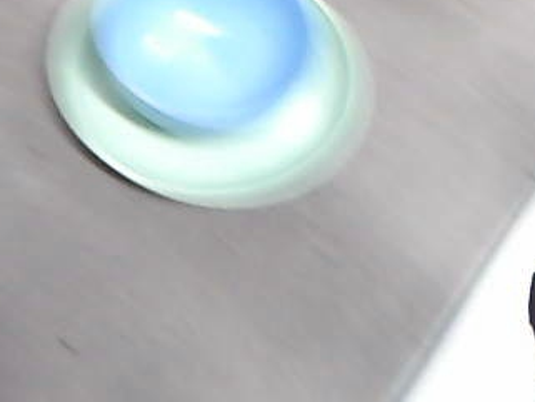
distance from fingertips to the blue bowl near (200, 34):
415mm
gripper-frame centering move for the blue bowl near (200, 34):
37mm to the left, then 65mm down
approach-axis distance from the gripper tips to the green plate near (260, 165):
333mm
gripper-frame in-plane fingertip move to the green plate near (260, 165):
4mm to the right, then 131mm down
